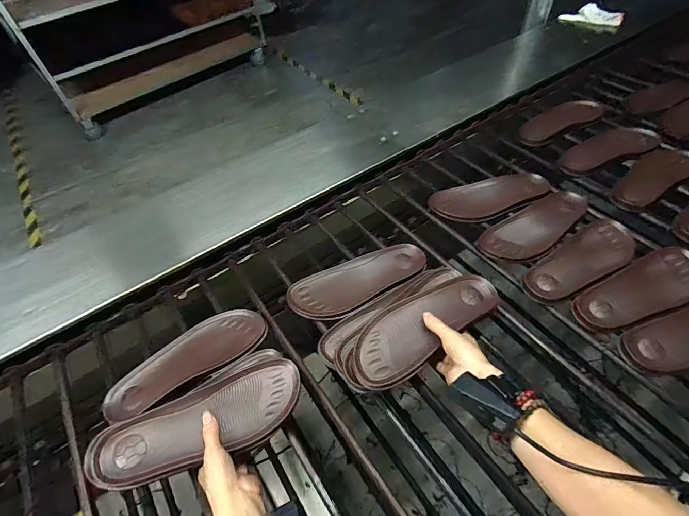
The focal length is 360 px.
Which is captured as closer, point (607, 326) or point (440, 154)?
point (607, 326)

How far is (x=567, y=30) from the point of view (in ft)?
4.409

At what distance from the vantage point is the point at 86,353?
0.647 metres

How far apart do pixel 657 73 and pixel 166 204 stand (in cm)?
190.8

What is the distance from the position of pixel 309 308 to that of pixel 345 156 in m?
0.508

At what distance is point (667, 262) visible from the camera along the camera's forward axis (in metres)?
0.649

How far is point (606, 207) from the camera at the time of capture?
79.2 centimetres

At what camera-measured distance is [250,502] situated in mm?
392

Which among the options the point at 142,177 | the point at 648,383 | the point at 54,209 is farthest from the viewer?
the point at 142,177

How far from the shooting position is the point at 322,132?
272.8cm

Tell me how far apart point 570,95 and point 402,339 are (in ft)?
3.360

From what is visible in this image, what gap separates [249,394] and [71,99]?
263.2cm

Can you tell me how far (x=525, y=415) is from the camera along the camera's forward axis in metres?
0.372

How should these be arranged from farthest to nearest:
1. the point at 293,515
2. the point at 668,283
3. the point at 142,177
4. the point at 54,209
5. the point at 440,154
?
the point at 142,177 → the point at 54,209 → the point at 440,154 → the point at 668,283 → the point at 293,515

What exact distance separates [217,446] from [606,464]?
15.92 inches

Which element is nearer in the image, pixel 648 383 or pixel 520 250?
pixel 648 383

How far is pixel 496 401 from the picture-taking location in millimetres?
367

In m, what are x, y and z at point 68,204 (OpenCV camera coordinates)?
(-1.712, -0.335, 2.261)

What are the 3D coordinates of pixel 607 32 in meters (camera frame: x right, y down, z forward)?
(0.919, -0.789, 1.273)

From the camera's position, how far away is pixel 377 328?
1.759 feet

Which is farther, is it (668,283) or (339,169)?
(339,169)

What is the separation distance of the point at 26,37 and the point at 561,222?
2.815 metres

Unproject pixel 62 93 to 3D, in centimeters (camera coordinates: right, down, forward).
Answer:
(-172.5, -100.8, 222.7)
